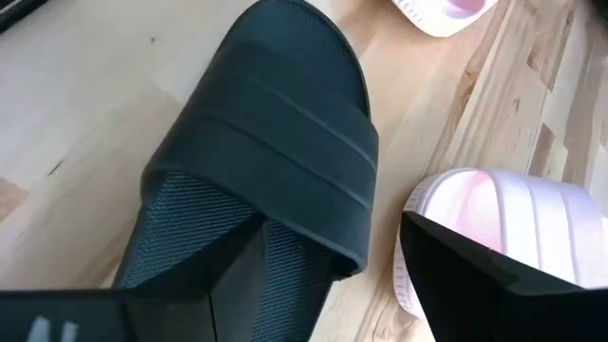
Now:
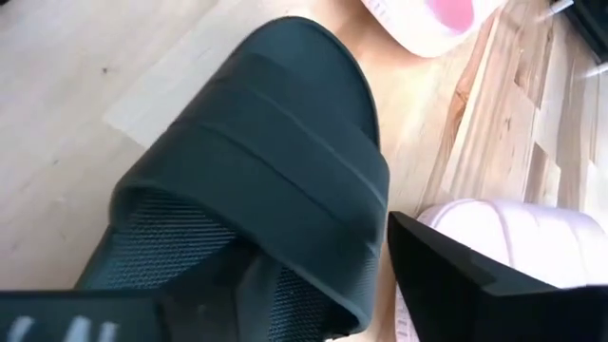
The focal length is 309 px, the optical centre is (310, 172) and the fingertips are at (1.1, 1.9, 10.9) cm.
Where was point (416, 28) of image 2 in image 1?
[429, 8]
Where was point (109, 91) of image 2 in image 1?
[156, 57]
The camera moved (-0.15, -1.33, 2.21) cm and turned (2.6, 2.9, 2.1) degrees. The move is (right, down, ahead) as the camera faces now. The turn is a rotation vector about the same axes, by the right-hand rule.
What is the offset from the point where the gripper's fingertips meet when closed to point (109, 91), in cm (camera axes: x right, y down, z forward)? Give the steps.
Match in image 1: (156, 57)
Lens distortion: small
Corrected for the turn = (156, 57) rotated by (-2.6, -2.9, -2.1) degrees = (135, 76)
Shift in x = 135 - 109 = 26 px
Pixels from centre = 135 - 310 = -175 px
Depth = (focal length * move right - pixels from centre * move ahead) / shift = (309 * (-0.15) - (-175) * 2.21) / 26 = (-46.35 - (-386.75)) / 26 = 340.4 / 26 = 13.1 cm
Right of the camera = (x - centre x) * depth / focal length = (109 - 310) * 13.1 / 309 = -8.5 cm
Down from the camera = (y - centre y) * depth / focal length = (91 - 172) * 13.1 / 309 = -3.4 cm
Offset = (right, down, depth) - fingertips = (-8.5, -3.4, 13.1) - (1.1, 1.9, 10.9) = (-9.6, -5.3, 2.2) cm
Would closing now pinch that exact spot? no
